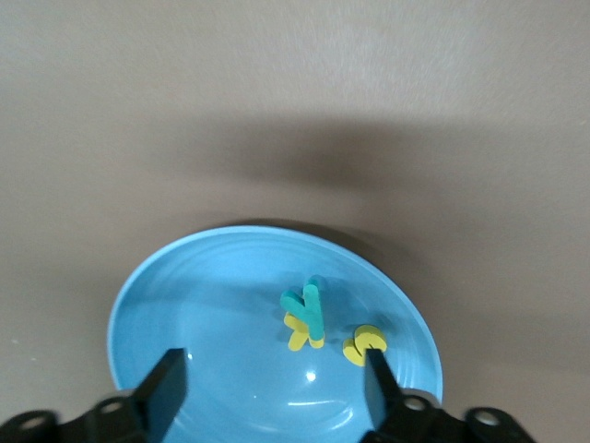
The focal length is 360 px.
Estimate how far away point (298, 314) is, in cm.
19.6
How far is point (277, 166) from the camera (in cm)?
19.0
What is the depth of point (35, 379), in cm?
27.0
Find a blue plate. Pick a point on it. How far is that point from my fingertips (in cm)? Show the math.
Where the fingertips would meet: at (275, 360), depth ≈ 16.4 cm
Blue plate: at (204, 297), depth ≈ 21.2 cm
Ahead = object depth - fingertip depth = 21.2 - 16.4 = 4.8 cm
Right of the fingertips ≈ -4.5 cm
Down from the fingertips ≈ -2.0 cm
Distance = √(ahead² + right² + down²) = √(4.8² + (-4.5)² + (-2.0)²) = 6.9 cm
